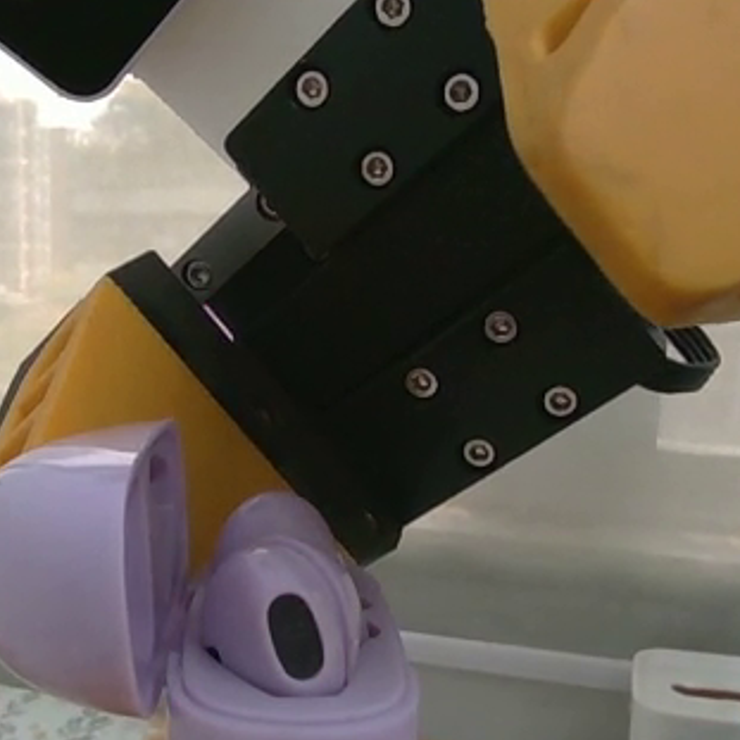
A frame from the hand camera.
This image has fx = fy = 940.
Which direction, as seen by the camera, would carry the lid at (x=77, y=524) away from the seated lilac earbud at (x=279, y=615) rather than toward it: left or right?
left
The lid is not as close as the seated lilac earbud at (x=279, y=615) to which side edge of the photo, left or right?
right
